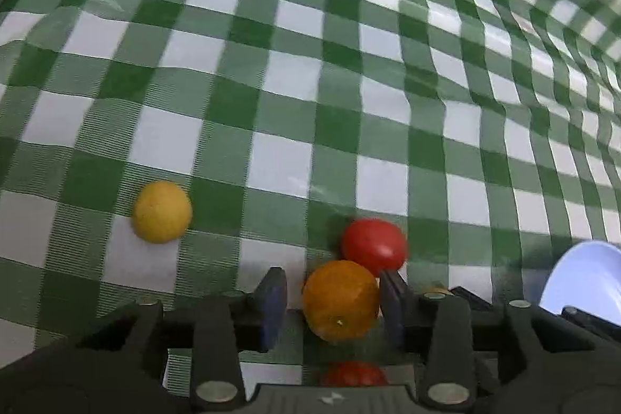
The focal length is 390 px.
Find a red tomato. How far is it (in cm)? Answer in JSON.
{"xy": [375, 246], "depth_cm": 19.0}
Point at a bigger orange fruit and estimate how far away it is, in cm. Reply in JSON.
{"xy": [340, 299], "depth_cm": 15.0}
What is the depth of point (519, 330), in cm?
7.7
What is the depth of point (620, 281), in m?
0.259
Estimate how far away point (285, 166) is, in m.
0.208
